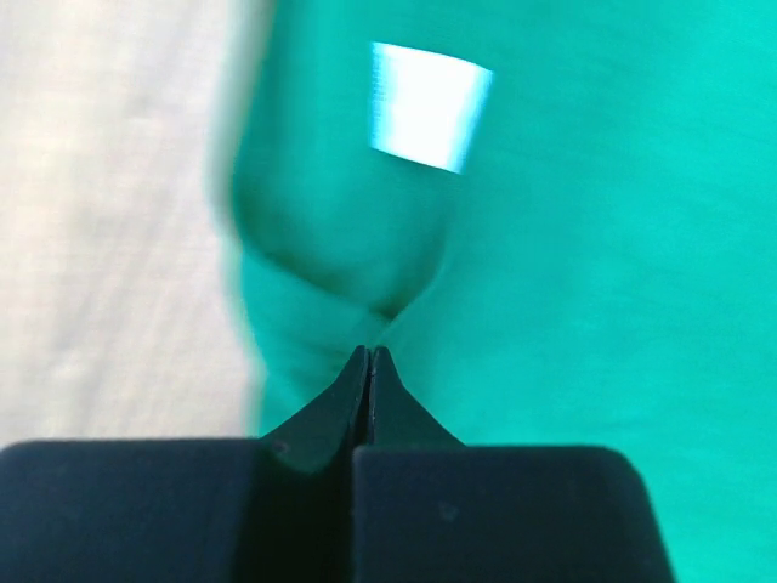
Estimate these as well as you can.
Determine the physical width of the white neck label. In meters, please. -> Approximately 0.038 m
